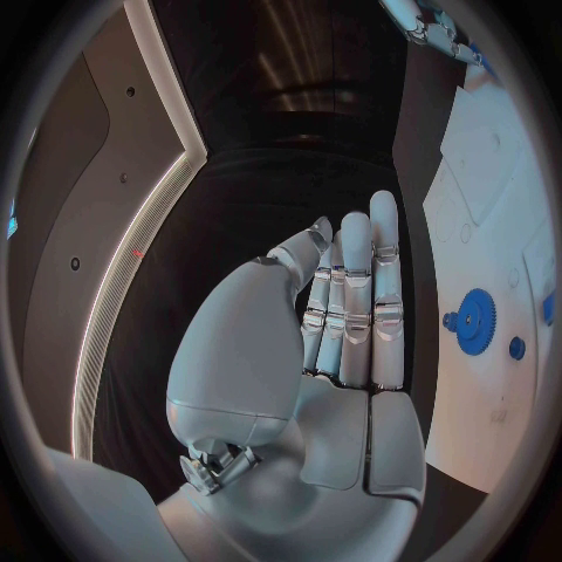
Seen from the camera, the spot at x=357, y=199 lies at a depth of 790 mm.
In this image, the depth of the spot at x=285, y=211 is roughly 856 mm.
Relative to the camera, the spot at x=245, y=108 sits at a depth of 1032 mm.
Between the spot at x=160, y=404 and the spot at x=216, y=157, the one that comes first in depth is the spot at x=160, y=404.
The camera sees the spot at x=231, y=156 at a depth of 1312 mm.
The Euclidean distance from the spot at x=357, y=199 to the spot at x=231, y=156 measures 1212 mm.
